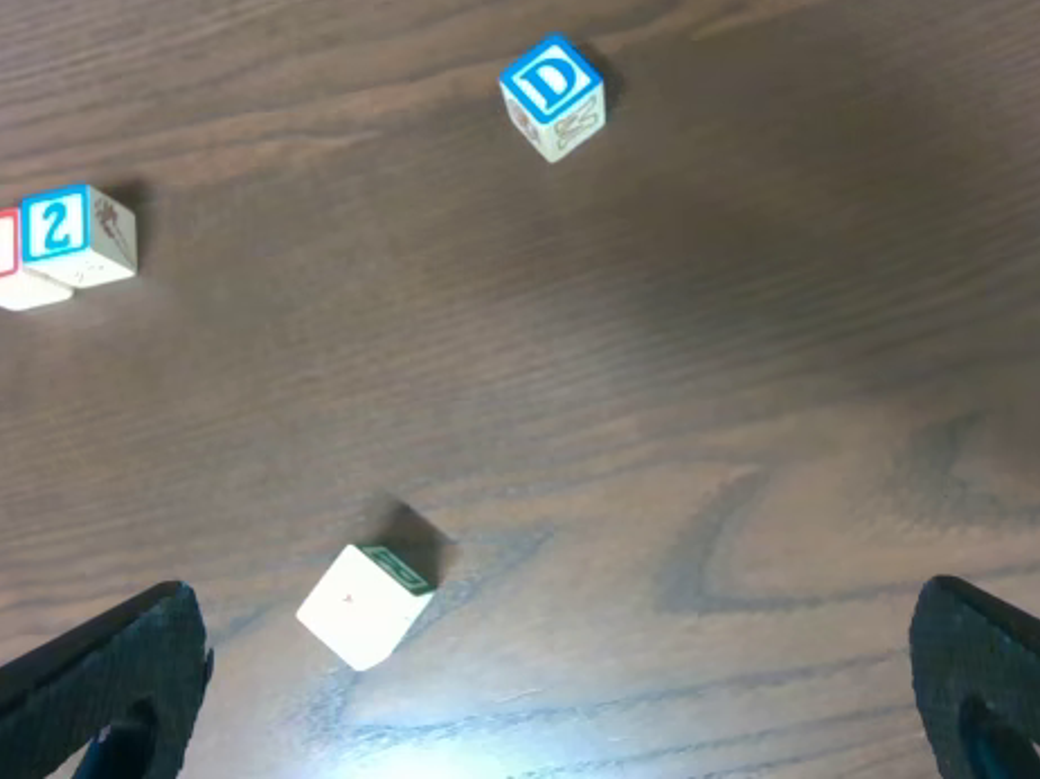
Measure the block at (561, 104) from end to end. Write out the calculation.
Real span ~ 3.9 cm
Opposite edges: (524, 57), (587, 137)
Span in pixels = sqrt((587 - 524)**2 + (137 - 57)**2) = 102 px
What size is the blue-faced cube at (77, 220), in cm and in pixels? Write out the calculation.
Real span ~ 4.2 cm
Opposite edges: (76, 185), (81, 286)
Span in pixels = sqrt((81 - 76)**2 + (286 - 185)**2) = 101 px
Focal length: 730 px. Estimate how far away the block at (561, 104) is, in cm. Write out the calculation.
Depth = focal length * real span / span in pixels = 730 * 3.9 / 102 = 27.9 cm
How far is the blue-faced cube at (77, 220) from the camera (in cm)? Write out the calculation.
Depth = focal length * real span / span in pixels = 730 * 4.2 / 101 = 30.4 cm
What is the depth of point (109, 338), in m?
0.309
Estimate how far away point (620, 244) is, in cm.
29.1
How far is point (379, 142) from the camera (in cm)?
31.3
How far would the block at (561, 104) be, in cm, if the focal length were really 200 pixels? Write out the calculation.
Depth = focal length * real span / span in pixels = 200 * 3.9 / 102 = 7.6 cm
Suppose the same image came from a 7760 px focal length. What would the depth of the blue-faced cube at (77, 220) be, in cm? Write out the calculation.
Depth = focal length * real span / span in pixels = 7760 * 4.2 / 101 = 322.7 cm
